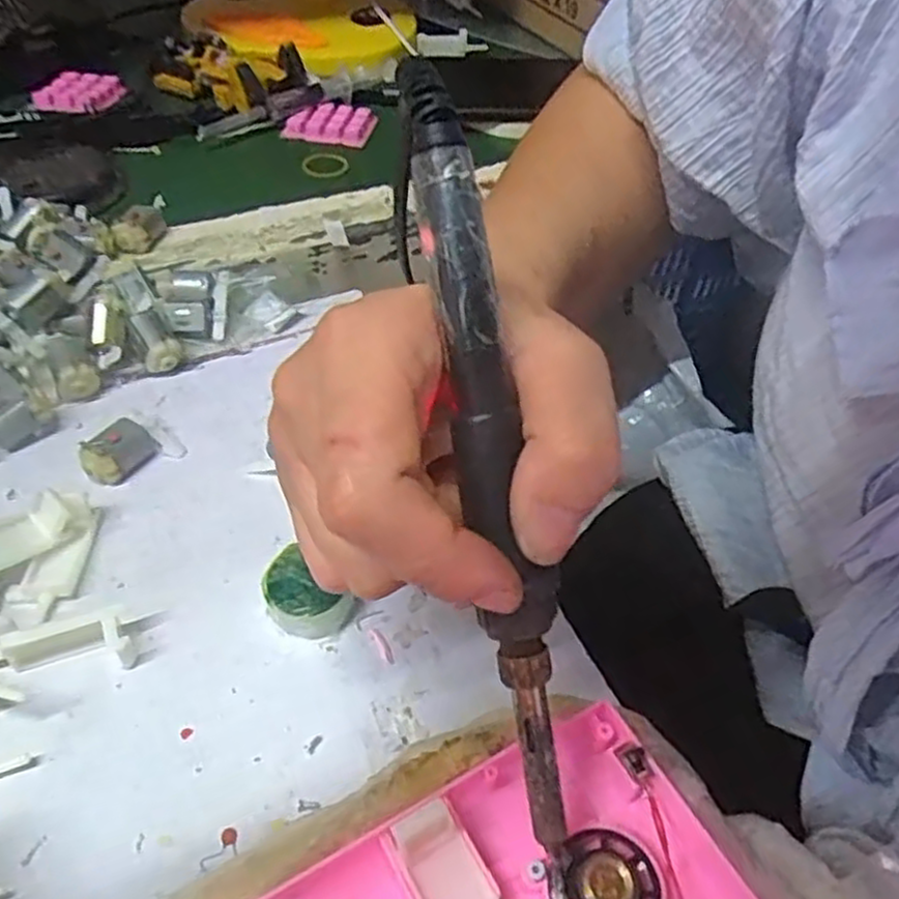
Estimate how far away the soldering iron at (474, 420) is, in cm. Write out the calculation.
Edge pixels: (403, 60), (565, 860)
Actual span parallel to the image plane ≈ 18.7 cm
Apparent span = sqrt((565 - 403)^2 + (860 - 60)^2) = 816 px
Focal length ≈ 770 px
Depth = focal length * actual span / apparent span = 770 * 18.7 / 816 = 17.6 cm
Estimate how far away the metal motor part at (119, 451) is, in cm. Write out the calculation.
Edge pixels: (87, 476), (146, 429)
Actual span parallel to the image plane ≈ 3.2 cm
Apparent span = sqrt((146 - 87)^2 + (476 - 429)^2) = 75 px
Depth = focal length * actual span / apparent span = 770 * 3.2 / 75 = 32.9 cm
